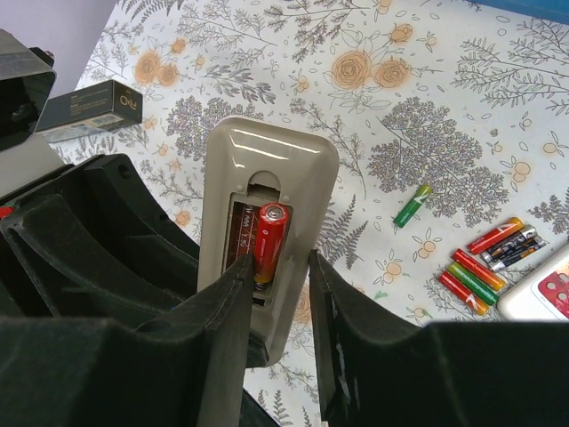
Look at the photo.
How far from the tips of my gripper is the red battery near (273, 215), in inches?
It's 1.2 in.
